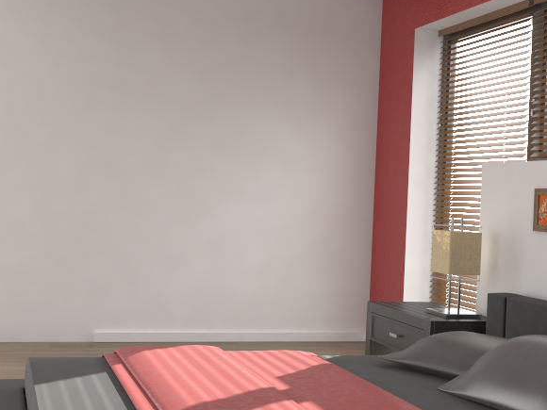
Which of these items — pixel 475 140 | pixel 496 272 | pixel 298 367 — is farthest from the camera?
pixel 475 140

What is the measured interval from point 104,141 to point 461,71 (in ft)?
7.57

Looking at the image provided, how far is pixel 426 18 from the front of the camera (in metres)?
5.27

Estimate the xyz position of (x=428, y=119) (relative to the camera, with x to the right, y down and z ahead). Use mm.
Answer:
(1002, -557, 5459)

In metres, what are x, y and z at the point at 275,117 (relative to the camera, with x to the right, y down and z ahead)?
(0.01, -0.59, 5.65)

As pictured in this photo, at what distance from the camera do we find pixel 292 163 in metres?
5.70

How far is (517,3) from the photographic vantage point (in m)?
4.63

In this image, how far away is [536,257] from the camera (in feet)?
13.1

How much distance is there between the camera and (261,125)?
5.62 metres

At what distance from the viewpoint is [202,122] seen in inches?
216

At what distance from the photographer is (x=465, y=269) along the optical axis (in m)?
4.16

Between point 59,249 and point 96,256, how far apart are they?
0.77 feet

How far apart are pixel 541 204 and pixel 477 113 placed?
4.24 feet

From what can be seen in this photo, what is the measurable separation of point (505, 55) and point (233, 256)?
2129mm

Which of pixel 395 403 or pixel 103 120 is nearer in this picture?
pixel 395 403

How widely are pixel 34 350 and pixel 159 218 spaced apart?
1.14 meters

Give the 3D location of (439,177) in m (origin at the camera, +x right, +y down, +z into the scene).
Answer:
(1.05, -0.18, 5.39)

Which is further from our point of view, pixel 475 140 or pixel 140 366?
pixel 475 140

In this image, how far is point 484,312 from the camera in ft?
14.3

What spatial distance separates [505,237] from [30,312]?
113 inches

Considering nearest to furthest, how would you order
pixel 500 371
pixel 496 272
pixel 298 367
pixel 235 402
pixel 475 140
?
pixel 235 402 < pixel 500 371 < pixel 298 367 < pixel 496 272 < pixel 475 140

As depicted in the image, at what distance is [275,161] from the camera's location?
5.66 m

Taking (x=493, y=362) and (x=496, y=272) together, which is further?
(x=496, y=272)
